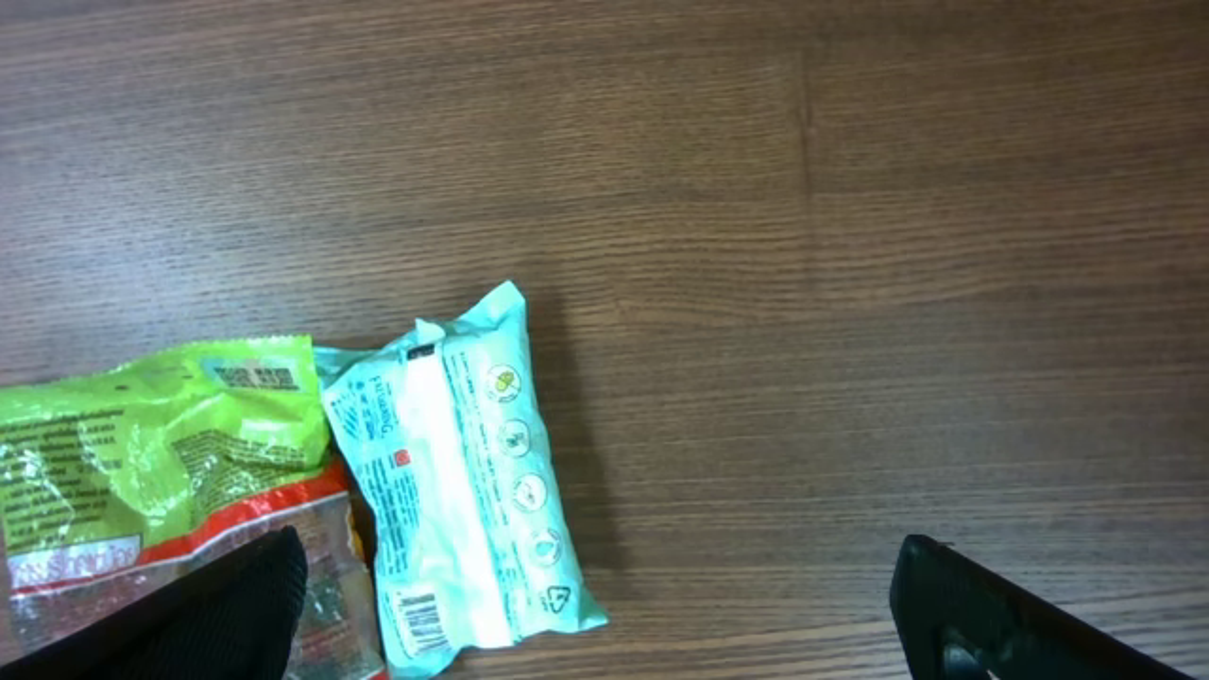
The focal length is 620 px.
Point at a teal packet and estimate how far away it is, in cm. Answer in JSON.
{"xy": [463, 493], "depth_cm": 20.6}
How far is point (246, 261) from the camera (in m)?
0.239
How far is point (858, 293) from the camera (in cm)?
23.2
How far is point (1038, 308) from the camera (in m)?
0.230
